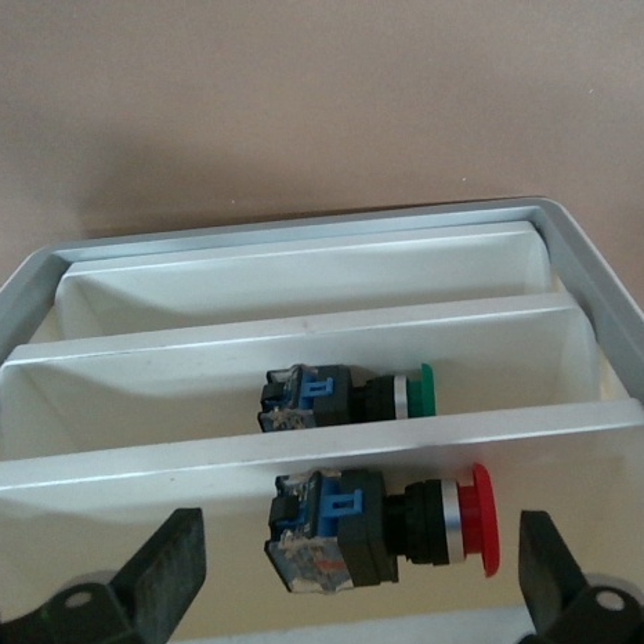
Lining my fingers up with the open drawer at (612,347) takes a sideways move of 0.098 m to the right.
Out of the red-capped button at (384,525) and the green-capped button at (350,397), the TCP is closer to the red-capped button.
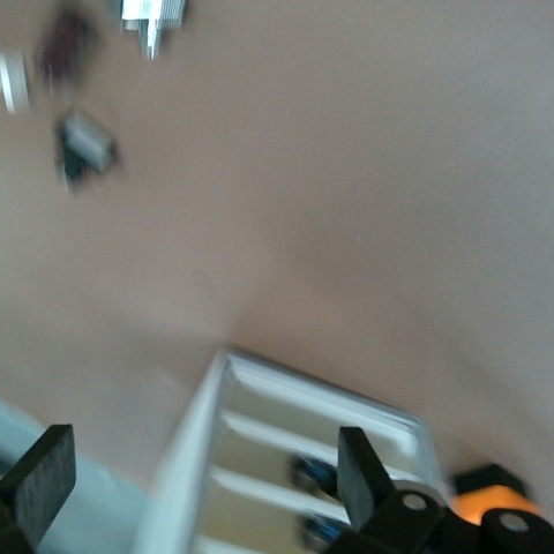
Lining my fingers up with the black switch at (87,144) takes a sideways move of 0.120 m to the left.
